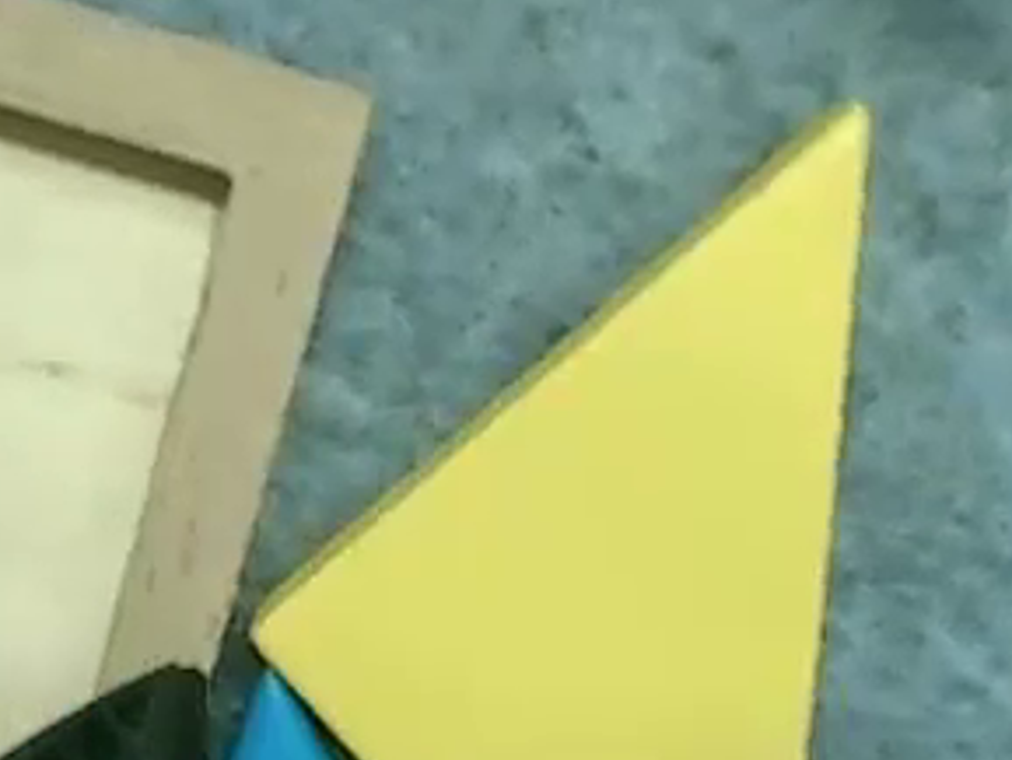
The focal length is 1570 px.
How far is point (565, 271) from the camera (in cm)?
13.7
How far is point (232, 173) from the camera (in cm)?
12.8
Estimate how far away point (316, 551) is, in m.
0.142
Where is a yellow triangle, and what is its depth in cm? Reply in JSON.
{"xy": [558, 642], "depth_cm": 13.4}
